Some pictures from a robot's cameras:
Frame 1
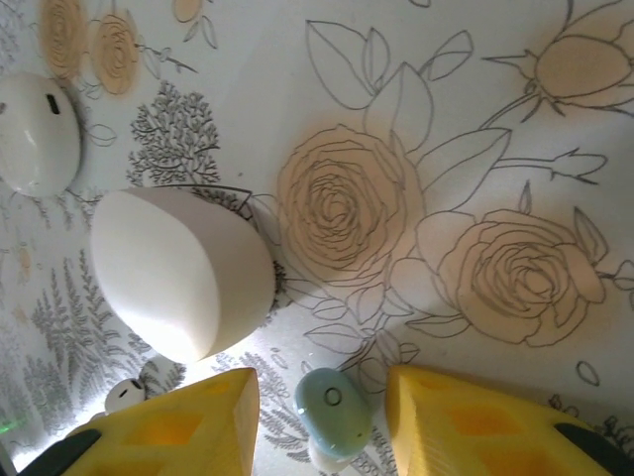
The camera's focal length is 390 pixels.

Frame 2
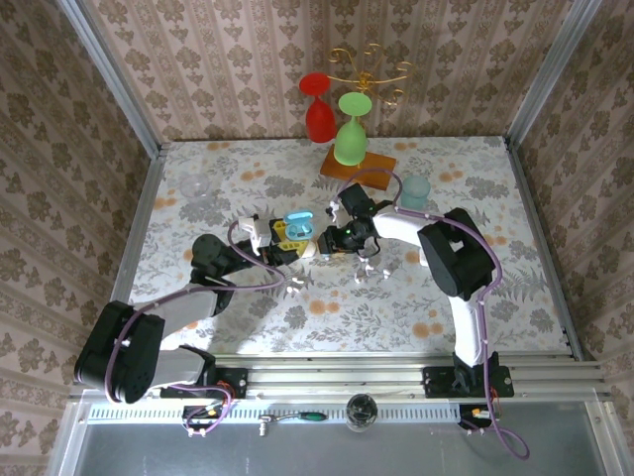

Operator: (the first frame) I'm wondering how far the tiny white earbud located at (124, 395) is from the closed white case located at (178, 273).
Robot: 9.9 centimetres
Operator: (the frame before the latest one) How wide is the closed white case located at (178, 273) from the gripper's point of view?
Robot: 5.7 centimetres
